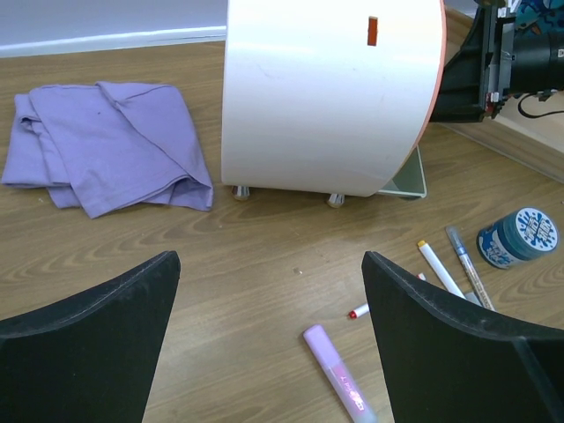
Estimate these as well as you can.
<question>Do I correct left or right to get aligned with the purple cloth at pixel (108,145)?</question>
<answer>With respect to the fingers, the purple cloth is located on the left.</answer>
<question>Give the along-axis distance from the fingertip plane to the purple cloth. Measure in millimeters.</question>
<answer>The approach depth from the fingertips to the purple cloth is about 243 mm.</answer>
